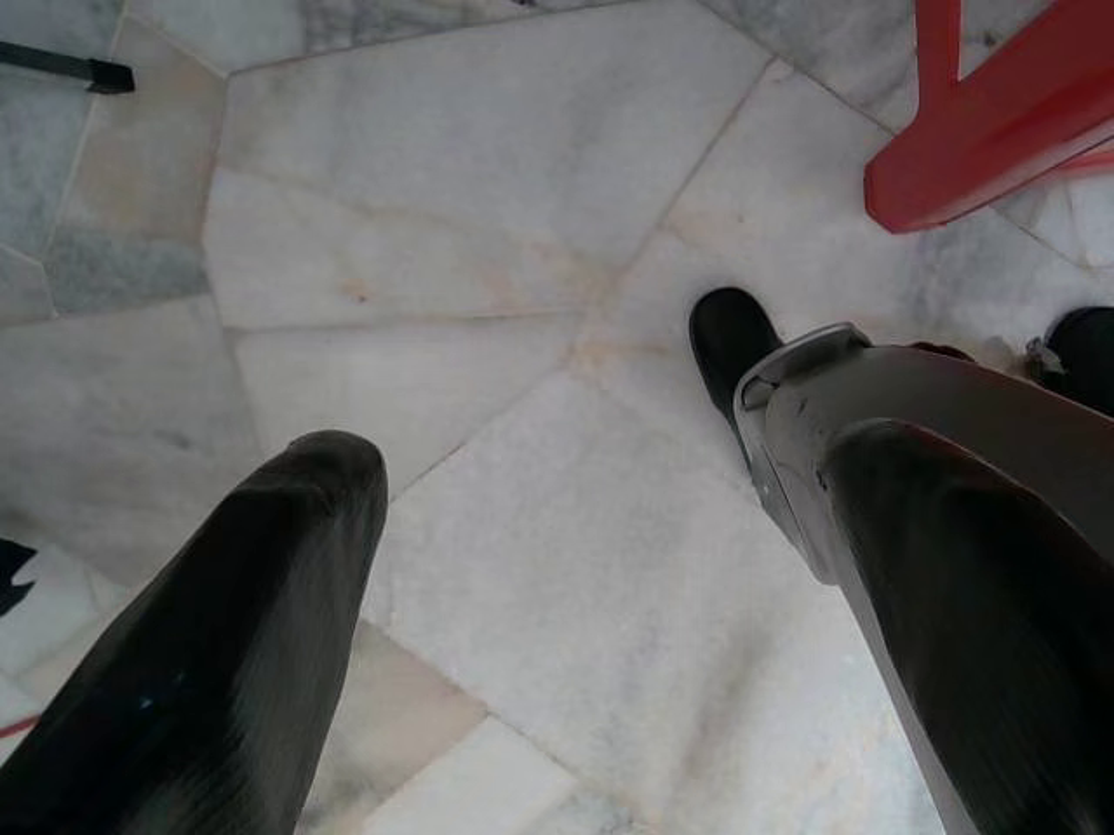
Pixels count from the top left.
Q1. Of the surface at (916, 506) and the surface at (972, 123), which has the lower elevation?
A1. surface at (972, 123)

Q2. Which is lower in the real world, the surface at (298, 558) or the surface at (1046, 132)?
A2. surface at (1046, 132)

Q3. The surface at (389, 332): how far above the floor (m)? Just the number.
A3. 0.000

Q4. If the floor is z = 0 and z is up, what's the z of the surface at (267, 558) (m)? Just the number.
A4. 0.569

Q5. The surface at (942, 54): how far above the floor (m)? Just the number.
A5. 0.145

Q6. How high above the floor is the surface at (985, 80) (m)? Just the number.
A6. 0.195

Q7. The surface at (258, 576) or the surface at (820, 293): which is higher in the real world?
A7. surface at (258, 576)

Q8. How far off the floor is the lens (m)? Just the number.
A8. 0.630

